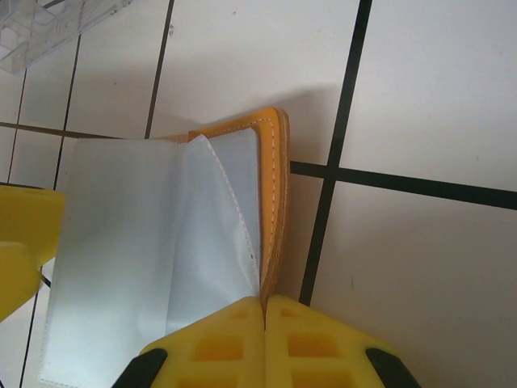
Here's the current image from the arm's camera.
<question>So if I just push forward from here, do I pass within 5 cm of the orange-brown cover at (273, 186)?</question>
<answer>Yes</answer>
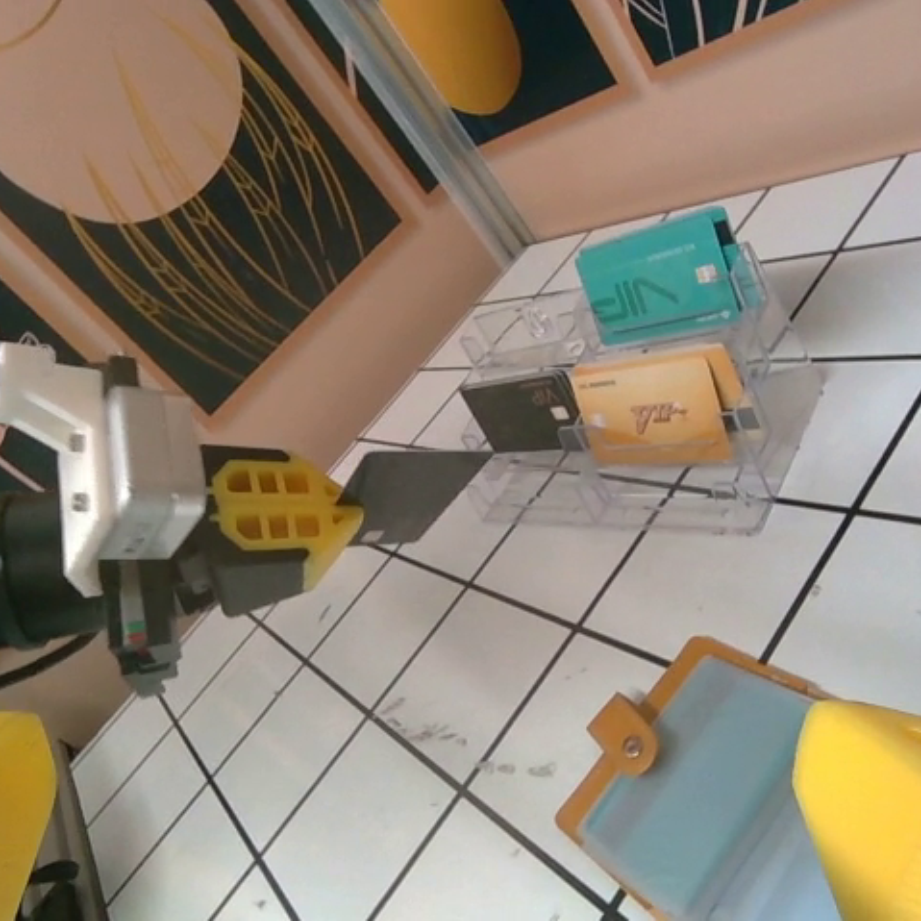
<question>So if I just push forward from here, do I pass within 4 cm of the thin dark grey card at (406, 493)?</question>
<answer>No</answer>
